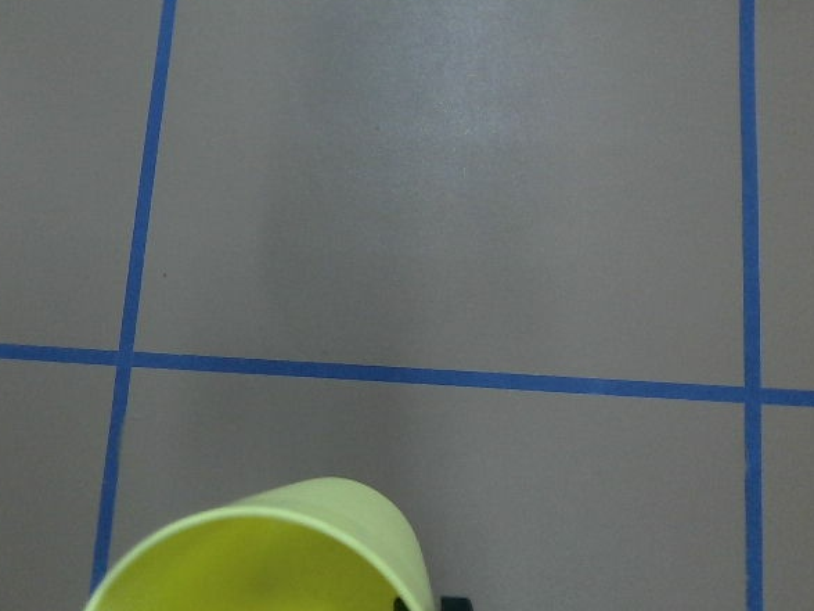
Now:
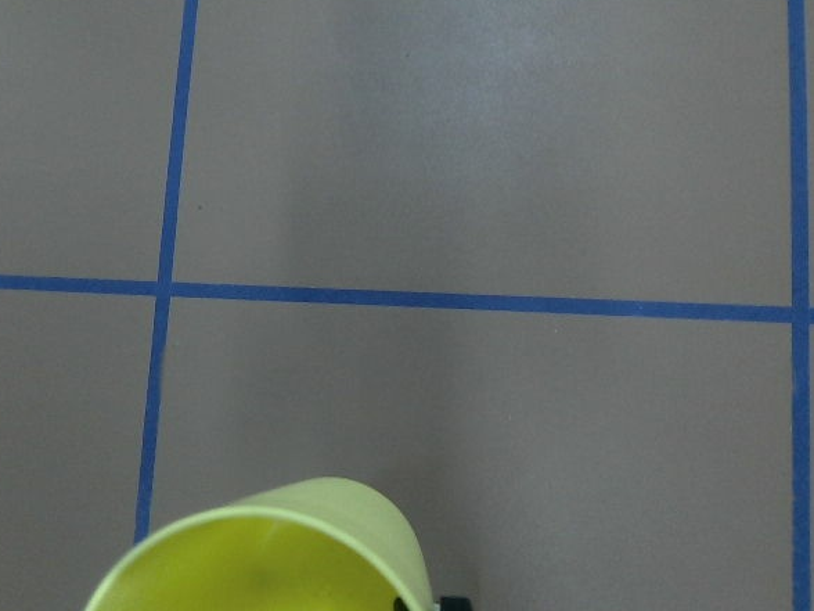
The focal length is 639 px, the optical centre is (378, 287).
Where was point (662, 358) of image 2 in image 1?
[621, 435]
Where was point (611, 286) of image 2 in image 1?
[572, 363]
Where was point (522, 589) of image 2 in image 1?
out of view
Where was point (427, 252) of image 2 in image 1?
[393, 326]
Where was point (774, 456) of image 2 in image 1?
[727, 532]
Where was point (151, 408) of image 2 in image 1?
[110, 481]
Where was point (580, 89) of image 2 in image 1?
[544, 168]
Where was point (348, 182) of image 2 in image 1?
[315, 253]
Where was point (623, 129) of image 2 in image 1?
[585, 209]
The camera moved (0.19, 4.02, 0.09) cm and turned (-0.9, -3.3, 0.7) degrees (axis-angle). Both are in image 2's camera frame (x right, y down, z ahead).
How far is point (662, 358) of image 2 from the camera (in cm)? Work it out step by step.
Match in image 1: (621, 435)
Lens distortion: small
Without the rotation = (621, 435) rotated by (0.9, 3.3, -0.7) degrees = (665, 425)
Parallax in y = 425 − 358 = 67 px
Pixels from centre = 425 − 287 = 138 px
Depth = (focal length × move down − pixels from centre × move ahead) / parallax = (639 × 4.02 − 138 × 0.09) / 67 = (2568.78 − 12.42) / 67 = 2556.36 / 67 = 38.2 cm
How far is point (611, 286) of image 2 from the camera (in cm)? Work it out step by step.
Match in image 1: (572, 363)
Lens distortion: small
Without the rotation = (572, 363) rotated by (0.9, 3.3, -0.7) degrees = (613, 352)
Parallax in y = 352 − 286 = 66 px
Pixels from centre = 352 − 287 = 65 px
Depth = (focal length × move down − pixels from centre × move ahead) / parallax = (639 × 4.02 − 65 × 0.09) / 66 = (2568.78 − 5.85) / 66 = 2562.93 / 66 = 38.8 cm
